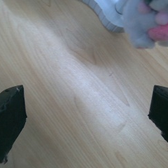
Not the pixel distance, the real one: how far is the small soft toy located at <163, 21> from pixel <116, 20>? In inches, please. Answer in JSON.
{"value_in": 3.4}
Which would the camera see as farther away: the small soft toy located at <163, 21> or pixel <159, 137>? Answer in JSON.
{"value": "pixel <159, 137>"}
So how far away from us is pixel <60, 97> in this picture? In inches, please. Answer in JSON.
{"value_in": 7.7}
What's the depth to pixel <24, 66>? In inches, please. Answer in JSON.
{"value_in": 7.4}
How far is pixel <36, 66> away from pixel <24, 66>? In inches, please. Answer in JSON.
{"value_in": 0.6}
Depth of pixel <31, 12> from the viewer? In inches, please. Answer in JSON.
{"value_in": 7.7}
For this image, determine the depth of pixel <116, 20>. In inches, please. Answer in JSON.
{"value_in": 8.0}
